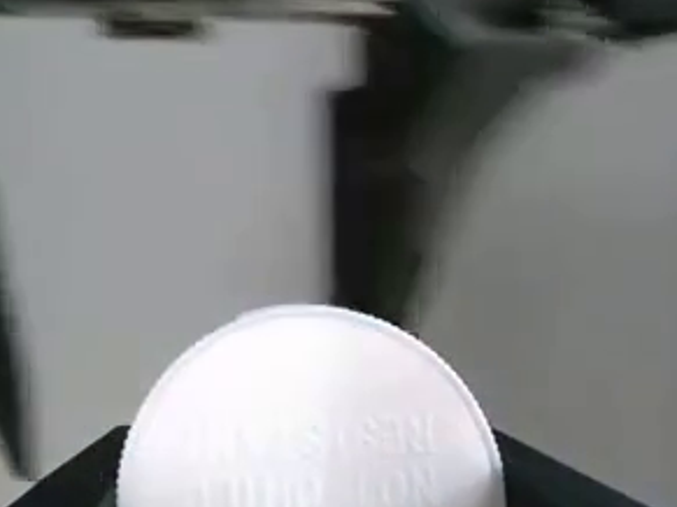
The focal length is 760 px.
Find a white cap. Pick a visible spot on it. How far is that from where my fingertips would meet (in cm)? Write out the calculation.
Where the fingertips would meet: at (317, 470), depth: about 10.9 cm
White cap: at (310, 496), depth: about 8.4 cm
Forward = object depth - fingertip depth = 8.4 - 10.9 = -2.5 cm
Right of the fingertips: about -0.3 cm
Down from the fingertips: about -0.1 cm
Straight-line distance = sqrt(forward^2 + right^2 + down^2) = sqrt((-2.5)^2 + (-0.3)^2 + (-0.1)^2) = 2.5 cm
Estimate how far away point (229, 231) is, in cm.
41.4
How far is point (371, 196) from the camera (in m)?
0.141
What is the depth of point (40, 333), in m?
0.422
